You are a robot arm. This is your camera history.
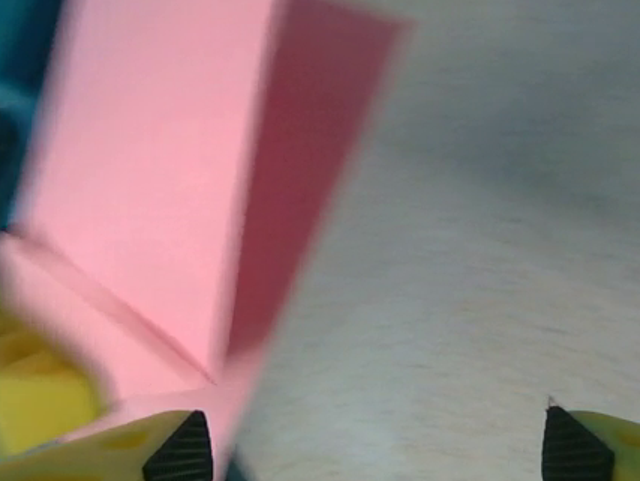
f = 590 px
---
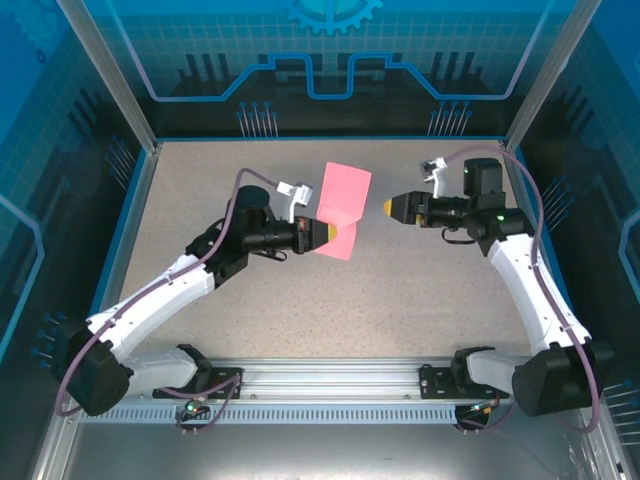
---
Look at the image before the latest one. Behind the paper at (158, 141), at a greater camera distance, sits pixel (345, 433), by 34.3 centimeters.
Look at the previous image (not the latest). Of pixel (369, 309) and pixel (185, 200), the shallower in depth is pixel (185, 200).
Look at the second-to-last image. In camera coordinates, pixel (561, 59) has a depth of 43.5 centimeters.
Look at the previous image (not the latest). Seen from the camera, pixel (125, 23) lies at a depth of 15.4 centimeters.
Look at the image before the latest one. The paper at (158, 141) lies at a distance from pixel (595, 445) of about 11.7 centimeters.
